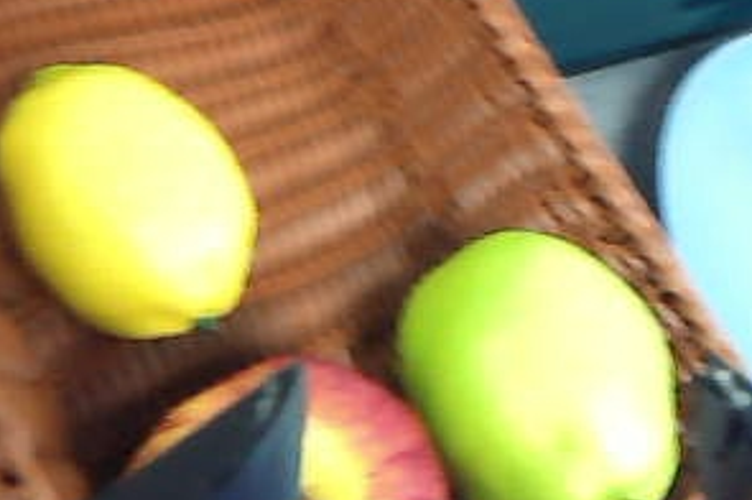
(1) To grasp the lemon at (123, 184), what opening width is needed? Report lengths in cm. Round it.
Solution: ~5 cm.
